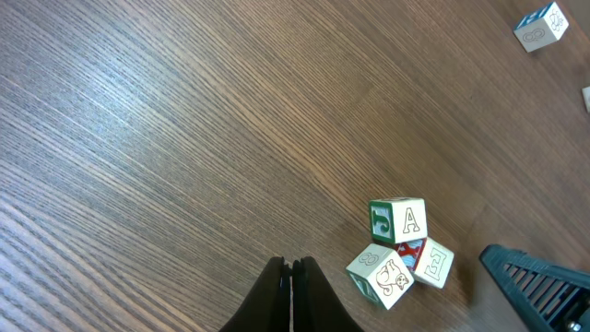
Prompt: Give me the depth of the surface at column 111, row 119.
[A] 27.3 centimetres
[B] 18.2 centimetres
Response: [B]

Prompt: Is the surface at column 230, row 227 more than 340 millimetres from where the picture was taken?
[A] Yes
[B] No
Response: [B]

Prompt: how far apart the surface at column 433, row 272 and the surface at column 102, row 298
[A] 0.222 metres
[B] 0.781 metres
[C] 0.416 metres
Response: [A]

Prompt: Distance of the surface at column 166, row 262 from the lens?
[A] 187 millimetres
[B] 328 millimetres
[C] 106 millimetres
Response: [A]

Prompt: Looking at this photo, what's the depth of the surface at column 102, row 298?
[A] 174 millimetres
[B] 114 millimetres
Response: [A]

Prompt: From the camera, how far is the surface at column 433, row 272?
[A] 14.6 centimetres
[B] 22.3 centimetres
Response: [B]

